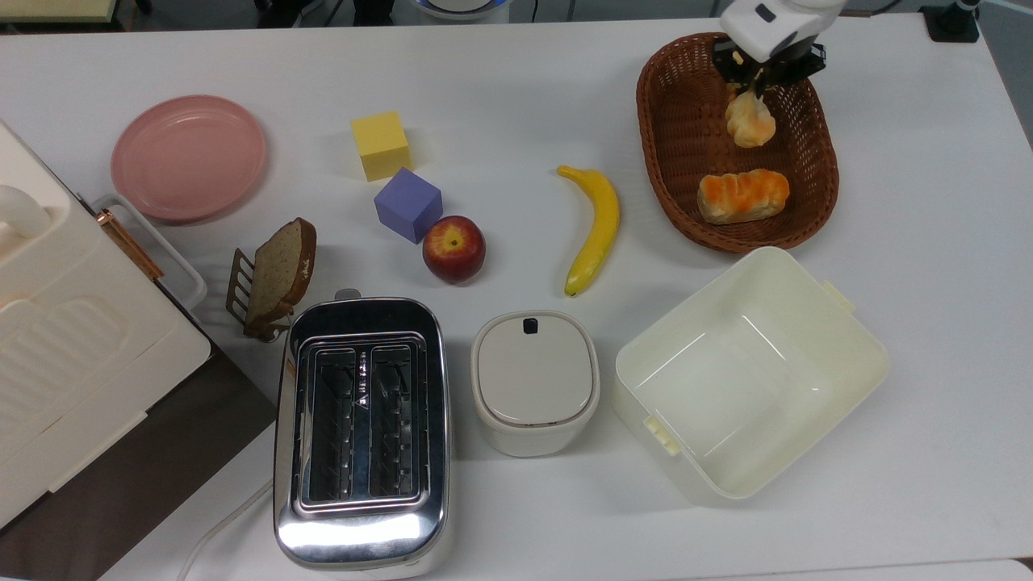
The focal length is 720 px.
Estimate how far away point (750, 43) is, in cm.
71.7
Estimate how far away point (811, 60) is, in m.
0.838
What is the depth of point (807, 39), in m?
0.761
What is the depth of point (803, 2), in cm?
69.4
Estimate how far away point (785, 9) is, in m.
0.705
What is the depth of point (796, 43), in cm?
76.2
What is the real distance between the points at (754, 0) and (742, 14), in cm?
1.8
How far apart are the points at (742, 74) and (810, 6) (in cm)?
17.5
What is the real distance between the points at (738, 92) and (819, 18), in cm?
20.0
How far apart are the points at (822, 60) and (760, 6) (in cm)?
16.3
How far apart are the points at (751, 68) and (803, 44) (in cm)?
8.3
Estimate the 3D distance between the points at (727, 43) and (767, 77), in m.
0.078
